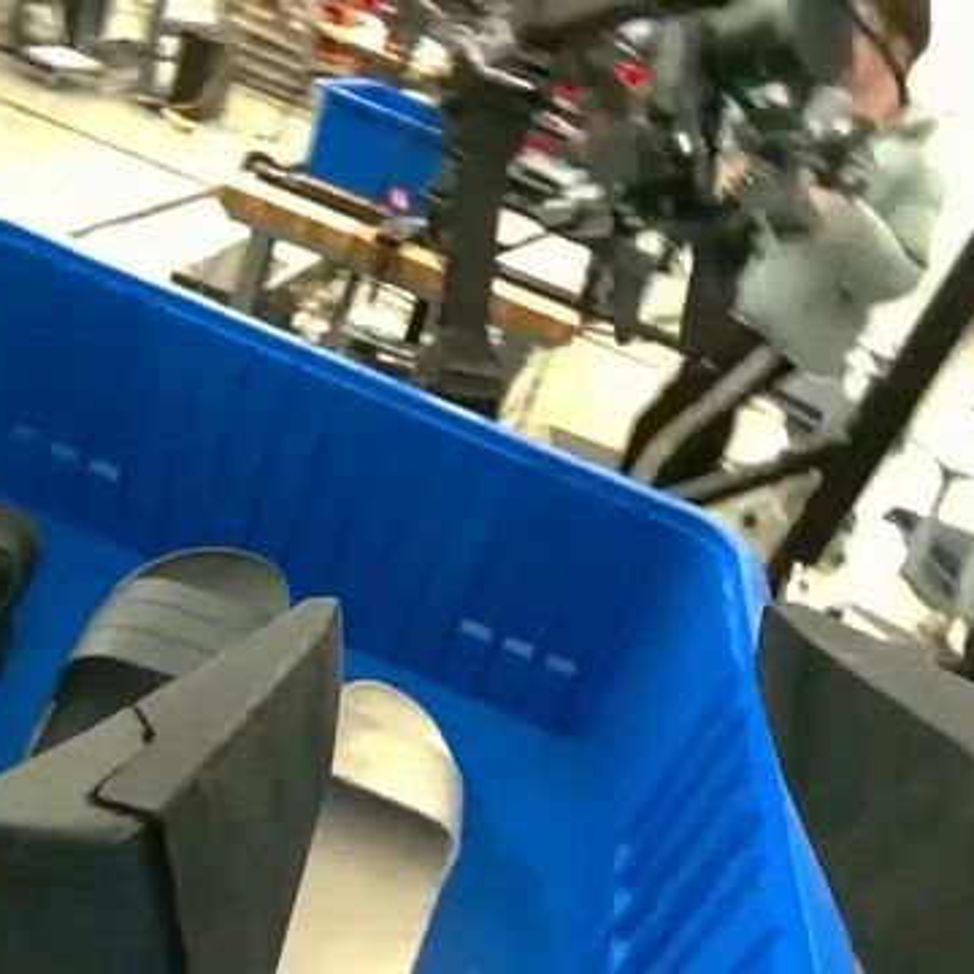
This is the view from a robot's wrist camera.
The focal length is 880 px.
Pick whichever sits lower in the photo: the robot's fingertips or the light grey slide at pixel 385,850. the light grey slide at pixel 385,850
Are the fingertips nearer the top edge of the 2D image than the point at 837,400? no
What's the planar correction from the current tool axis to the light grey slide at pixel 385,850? left: 3 in; down: 11 in
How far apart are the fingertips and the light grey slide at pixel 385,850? 16 in
